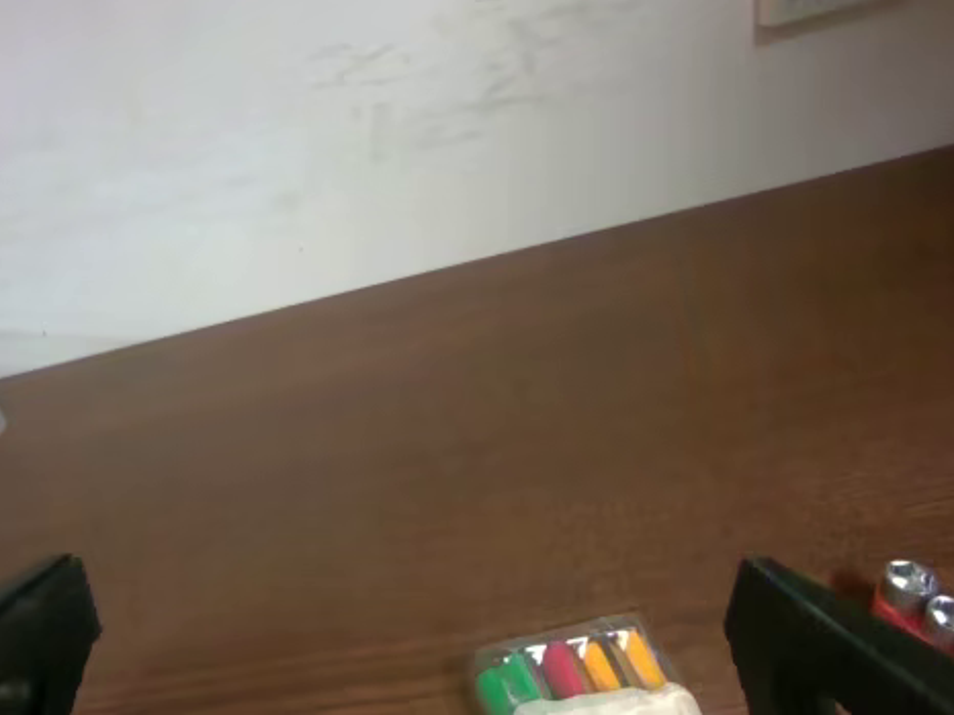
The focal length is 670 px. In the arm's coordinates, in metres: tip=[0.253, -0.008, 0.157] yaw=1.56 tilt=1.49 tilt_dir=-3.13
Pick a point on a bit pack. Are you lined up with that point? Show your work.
Bit pack: at (584, 670)
Spot straight below the gripper: below the image
Error right in the image ≈ 0.029 m
Error up in the image ≈ 0.082 m
Image right, in the arm's axes = (cos(yaw), sin(yaw)) = (cos(1.56), sin(1.56)) = (0.011, 1.000)
Image up, in the arm's axes = (-sin(yaw), cos(yaw)) = (-1.000, 0.011)
Move = error right · image right + error up · image up = 0.029 · (0.011, 1.000) + 0.082 · (-1.000, 0.011) = (-0.082, 0.030) m
Target = tip + move = (0.253, -0.008) + (-0.082, 0.030) = (0.171, 0.022) m
Length of the move = √((-0.082)² + 0.030²) = 0.087 m
Lined up (within 0.02 m)? 0.087 ≥ 0.02, so no
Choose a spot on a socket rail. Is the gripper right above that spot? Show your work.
Socket rail: at (942, 619)
Spot straight below the gripper: below the image
Error right in the image ≈ 0.147 m
Error up in the image ≈ 0.083 m
Image right, in the arm's axes = (cos(yaw), sin(yaw)) = (cos(1.56), sin(1.56)) = (0.011, 1.000)
Image up, in the arm's axes = (-sin(yaw), cos(yaw)) = (-1.000, 0.011)
Move = error right · image right + error up · image up = 0.147 · (0.011, 1.000) + 0.083 · (-1.000, 0.011) = (-0.081, 0.148) m
Target = tip + move = (0.253, -0.008) + (-0.081, 0.148) = (0.172, 0.140) m
Length of the move = √((-0.081)² + 0.148²) = 0.169 m
Lined up (within 0.02 m)? 0.169 ≥ 0.02, so no
